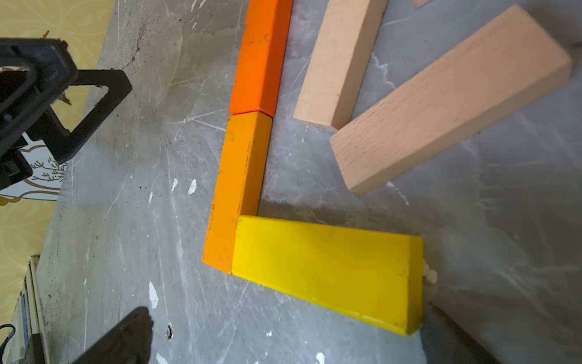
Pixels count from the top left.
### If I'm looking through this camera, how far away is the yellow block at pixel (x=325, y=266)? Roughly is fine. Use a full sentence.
The camera depth at the yellow block at pixel (x=325, y=266) is 116 millimeters.

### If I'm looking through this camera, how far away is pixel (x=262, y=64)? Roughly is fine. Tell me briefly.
The camera depth at pixel (x=262, y=64) is 164 millimeters.

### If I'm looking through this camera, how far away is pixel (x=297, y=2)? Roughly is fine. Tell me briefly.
The camera depth at pixel (x=297, y=2) is 177 millimeters.

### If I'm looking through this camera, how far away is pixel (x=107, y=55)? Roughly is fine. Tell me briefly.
The camera depth at pixel (x=107, y=55) is 456 millimeters.

